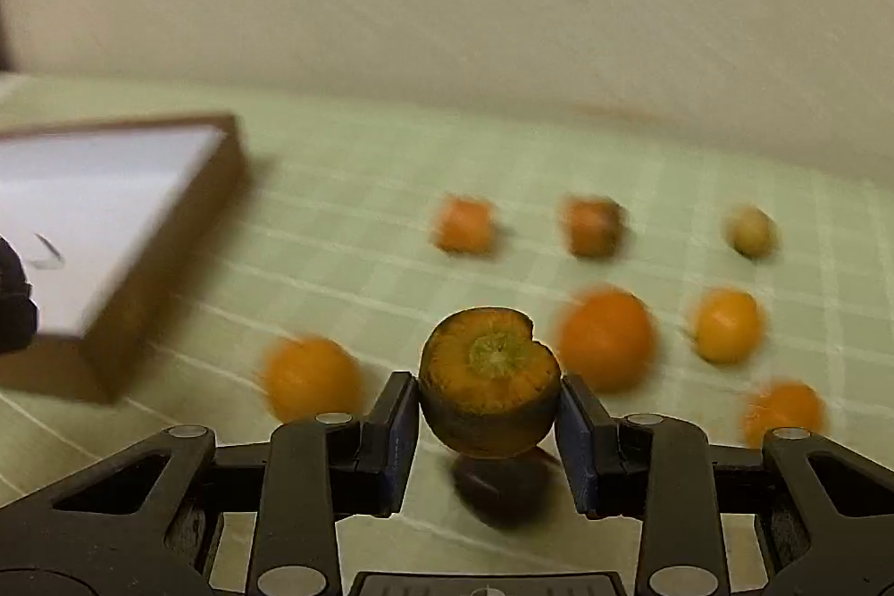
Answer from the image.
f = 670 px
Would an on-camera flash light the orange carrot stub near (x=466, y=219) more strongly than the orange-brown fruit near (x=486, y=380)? no
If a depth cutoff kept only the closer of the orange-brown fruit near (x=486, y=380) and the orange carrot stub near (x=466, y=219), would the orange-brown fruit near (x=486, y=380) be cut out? no
